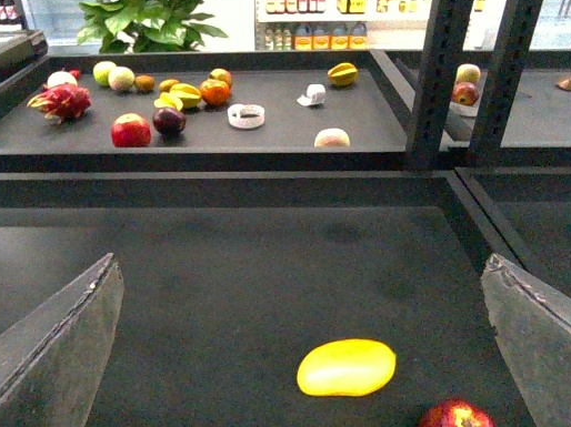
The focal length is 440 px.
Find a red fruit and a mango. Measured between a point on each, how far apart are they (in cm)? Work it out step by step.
Red fruit: pixel (64, 100), depth ≈ 126.2 cm
Mango: pixel (351, 366), depth ≈ 52.7 cm
Difference in the image plane ≈ 79.1 cm
Depth difference = 126.2 - 52.7 = 73.5 cm
Distance = √(difference in the image plane² + depth difference²) = √(79.1² + 73.5²) = 108.0 cm
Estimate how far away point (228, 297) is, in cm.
67.5
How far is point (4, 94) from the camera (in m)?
1.317
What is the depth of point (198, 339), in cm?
61.2
